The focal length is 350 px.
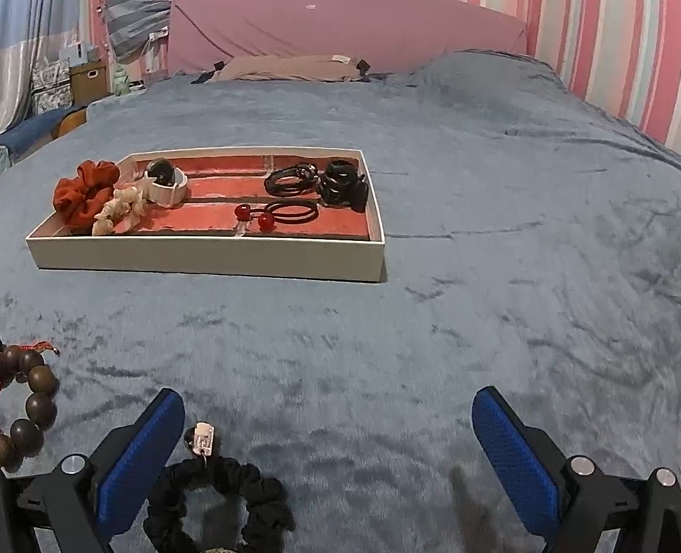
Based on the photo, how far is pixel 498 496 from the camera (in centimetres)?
14.2

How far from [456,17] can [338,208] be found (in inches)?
72.57

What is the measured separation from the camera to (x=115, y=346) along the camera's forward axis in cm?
19.3

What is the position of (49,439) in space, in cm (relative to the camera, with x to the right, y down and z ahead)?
(-16.3, 9.0, 13.1)

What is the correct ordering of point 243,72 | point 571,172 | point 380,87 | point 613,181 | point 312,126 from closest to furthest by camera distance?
point 613,181
point 571,172
point 312,126
point 380,87
point 243,72

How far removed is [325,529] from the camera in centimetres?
12.9

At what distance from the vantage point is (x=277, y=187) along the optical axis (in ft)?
1.269

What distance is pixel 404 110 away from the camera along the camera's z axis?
89.2 centimetres

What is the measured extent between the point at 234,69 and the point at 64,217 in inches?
59.64

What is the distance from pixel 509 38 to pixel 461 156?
5.339 ft

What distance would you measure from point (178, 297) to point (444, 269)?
0.215 meters

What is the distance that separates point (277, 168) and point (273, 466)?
15.20 inches

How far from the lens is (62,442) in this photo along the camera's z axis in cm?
13.2

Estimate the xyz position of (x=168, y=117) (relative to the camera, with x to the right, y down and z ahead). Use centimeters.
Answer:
(-42.7, -40.7, 74.8)

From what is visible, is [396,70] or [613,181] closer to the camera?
[613,181]

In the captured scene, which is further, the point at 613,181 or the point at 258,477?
the point at 613,181

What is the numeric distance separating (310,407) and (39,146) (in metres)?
2.050

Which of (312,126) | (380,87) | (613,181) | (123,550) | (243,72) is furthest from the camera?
(243,72)

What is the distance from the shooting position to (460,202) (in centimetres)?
41.6

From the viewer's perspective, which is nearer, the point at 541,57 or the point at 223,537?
the point at 223,537

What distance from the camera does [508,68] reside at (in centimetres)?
128.3

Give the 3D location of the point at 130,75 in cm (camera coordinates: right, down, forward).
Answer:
(-129.2, -128.6, 165.4)

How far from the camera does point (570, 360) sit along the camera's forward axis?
211mm
